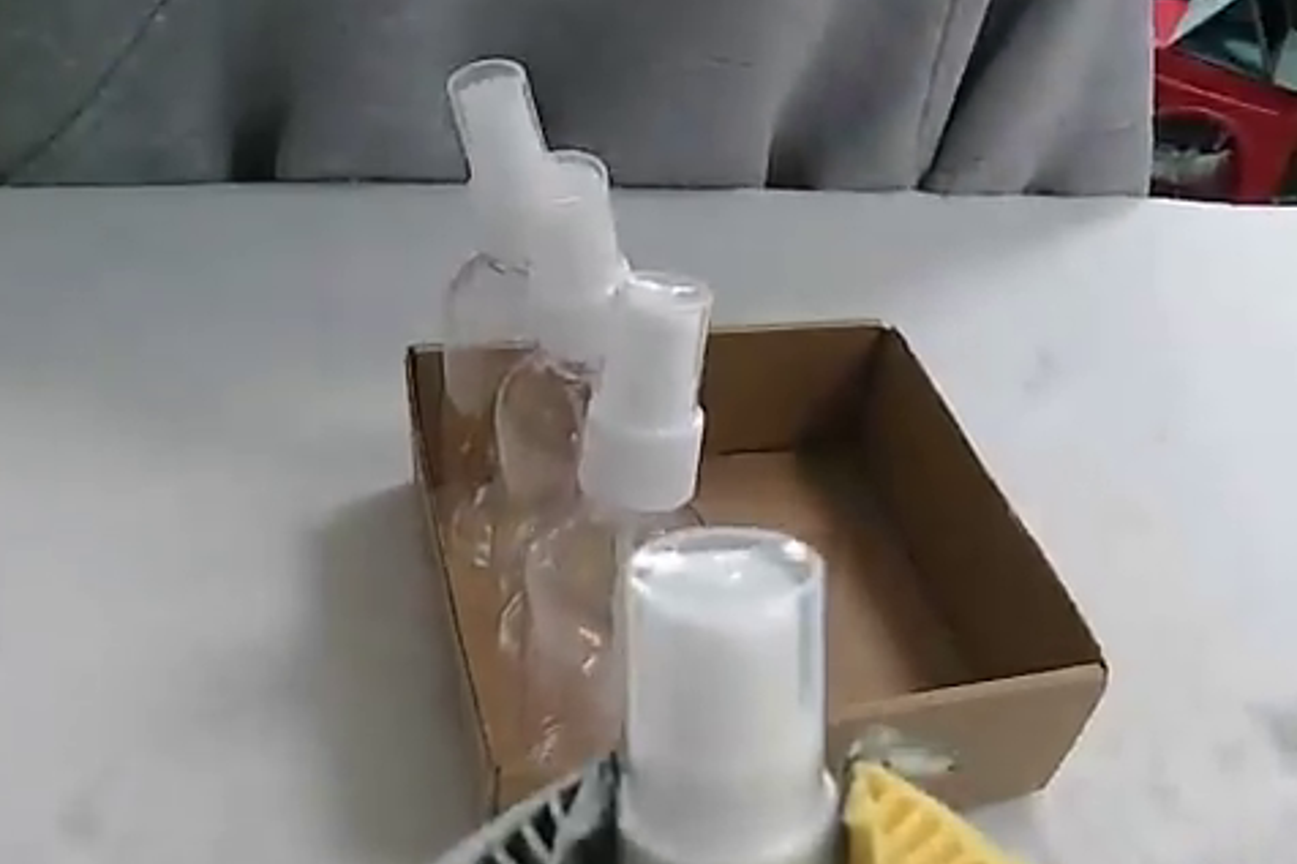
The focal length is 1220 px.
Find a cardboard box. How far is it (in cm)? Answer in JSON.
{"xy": [960, 644], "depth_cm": 37.5}
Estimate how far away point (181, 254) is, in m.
0.455
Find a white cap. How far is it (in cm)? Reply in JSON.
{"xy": [647, 418], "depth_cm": 22.9}
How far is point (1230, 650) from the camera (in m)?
0.396
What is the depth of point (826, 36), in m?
0.498
